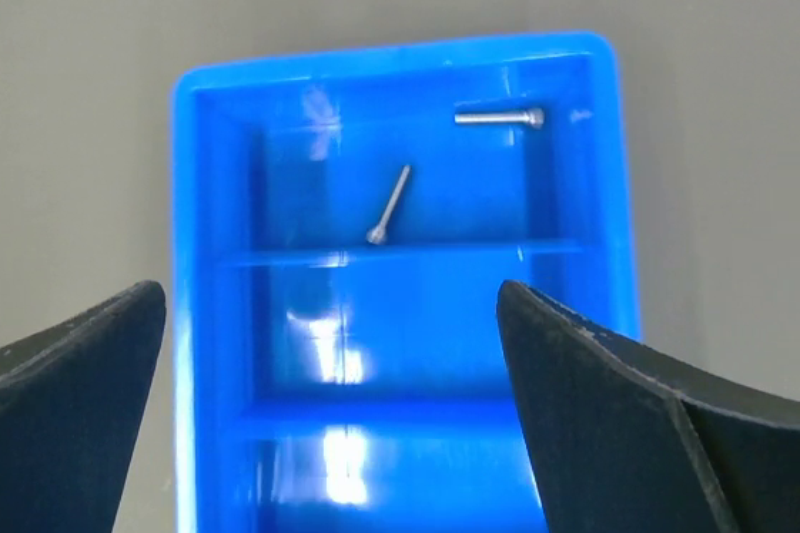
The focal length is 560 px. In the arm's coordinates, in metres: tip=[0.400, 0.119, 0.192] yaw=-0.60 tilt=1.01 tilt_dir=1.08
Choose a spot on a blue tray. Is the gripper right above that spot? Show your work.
Blue tray: pixel (354, 423)
Going straight down, the gripper lands at: (382, 290)
Gap right in the image ~ -0.010 m
Gap up in the image ~ -0.065 m
Image right, in the arm's axes = (cos(yaw), sin(yaw)) = (cos(-0.60), sin(-0.60)) = (0.825, -0.565)
Image up, in the arm's axes = (-sin(yaw), cos(yaw)) = (0.565, 0.825)
Move = gap right * image right + gap up * image up = -0.010 * (0.825, -0.565) + (-0.065) * (0.565, 0.825) = (-0.045, -0.048) m
Goal = tip + move = (0.400, 0.119) + (-0.045, -0.048) = (0.355, 0.071) m
Distance to move = sqrt((-0.045)**2 + (-0.048)**2) = 0.066 m
Lined up (within 0.02 m)? 0.066 >= 0.02, so no
